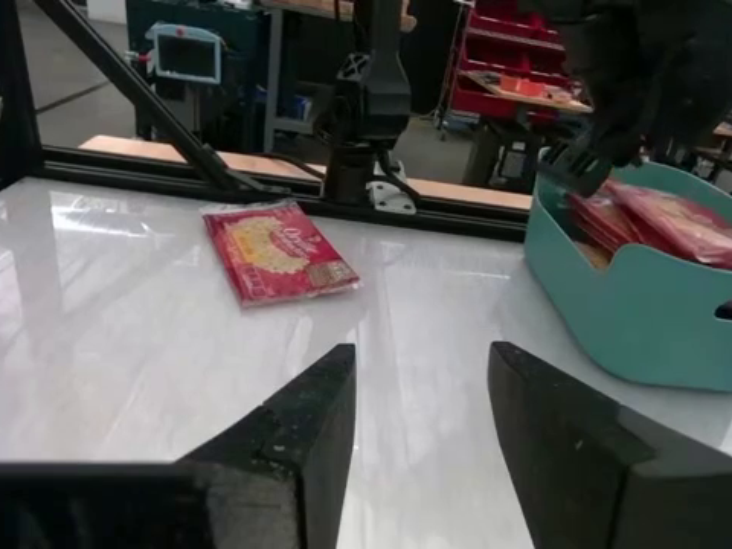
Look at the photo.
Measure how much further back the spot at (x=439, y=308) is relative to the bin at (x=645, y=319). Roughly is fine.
Roughly 0.1 metres
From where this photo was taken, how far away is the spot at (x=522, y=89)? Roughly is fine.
Roughly 2.9 metres
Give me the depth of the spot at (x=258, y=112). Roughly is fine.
Roughly 2.6 metres
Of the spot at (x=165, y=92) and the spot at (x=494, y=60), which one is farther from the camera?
The spot at (x=494, y=60)
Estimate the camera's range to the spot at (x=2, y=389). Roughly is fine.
Roughly 0.3 metres
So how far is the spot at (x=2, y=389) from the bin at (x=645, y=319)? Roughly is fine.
Roughly 0.4 metres
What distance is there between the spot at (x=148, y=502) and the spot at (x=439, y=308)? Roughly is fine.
Roughly 0.4 metres
